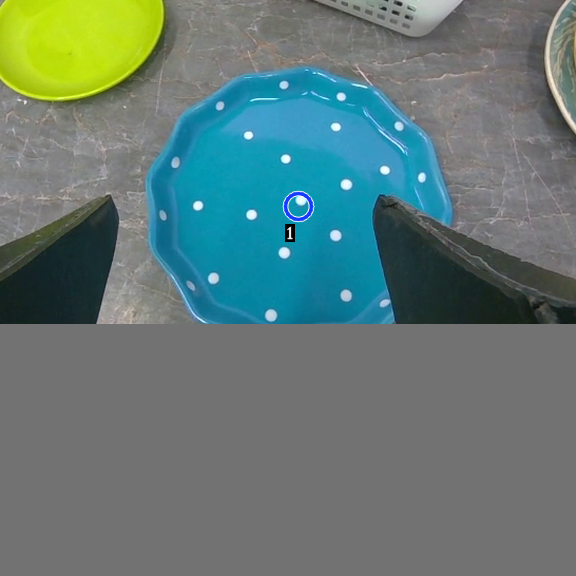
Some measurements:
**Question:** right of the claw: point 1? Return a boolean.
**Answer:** true

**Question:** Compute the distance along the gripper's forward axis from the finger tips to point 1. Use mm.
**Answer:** 86 millimeters

